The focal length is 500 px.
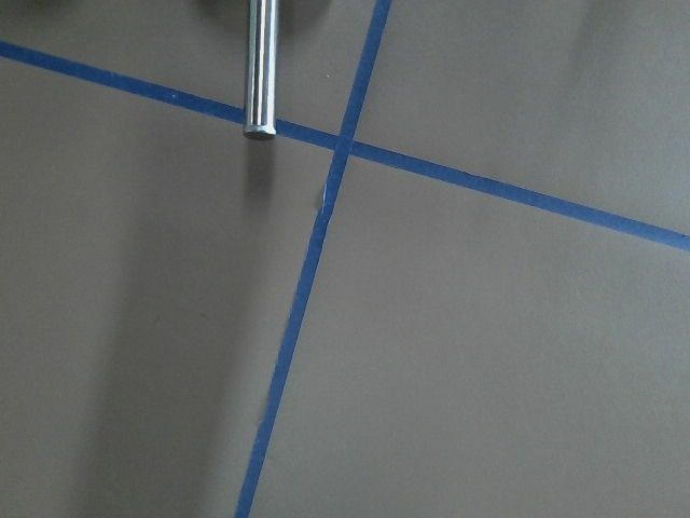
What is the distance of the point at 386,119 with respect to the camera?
339 millimetres

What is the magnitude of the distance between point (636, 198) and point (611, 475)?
20.0cm

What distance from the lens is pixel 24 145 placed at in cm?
33.4

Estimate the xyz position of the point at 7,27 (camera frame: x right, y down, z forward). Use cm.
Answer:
(-22.5, -15.3, 32.9)

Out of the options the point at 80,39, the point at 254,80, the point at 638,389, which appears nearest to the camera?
the point at 254,80

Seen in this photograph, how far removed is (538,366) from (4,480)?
384 millimetres

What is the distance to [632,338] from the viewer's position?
0.353 m

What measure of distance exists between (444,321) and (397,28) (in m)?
0.202

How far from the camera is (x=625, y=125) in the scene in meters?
0.344

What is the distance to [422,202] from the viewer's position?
34.3 cm

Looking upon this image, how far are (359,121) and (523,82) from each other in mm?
115

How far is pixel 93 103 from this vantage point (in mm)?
333

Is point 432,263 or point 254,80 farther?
point 432,263

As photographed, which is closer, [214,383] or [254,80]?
[254,80]

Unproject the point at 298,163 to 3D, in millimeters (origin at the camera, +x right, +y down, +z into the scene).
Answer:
(-33, -64, 340)

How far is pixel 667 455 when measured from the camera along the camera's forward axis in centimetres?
36.0

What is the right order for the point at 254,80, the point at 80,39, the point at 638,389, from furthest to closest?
the point at 638,389 > the point at 80,39 > the point at 254,80

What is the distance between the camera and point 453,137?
0.341 meters

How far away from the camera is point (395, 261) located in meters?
0.345

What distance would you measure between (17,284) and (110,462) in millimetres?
139

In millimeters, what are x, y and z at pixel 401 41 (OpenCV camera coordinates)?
(37, -146, 336)

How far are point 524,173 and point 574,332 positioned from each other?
0.118 meters
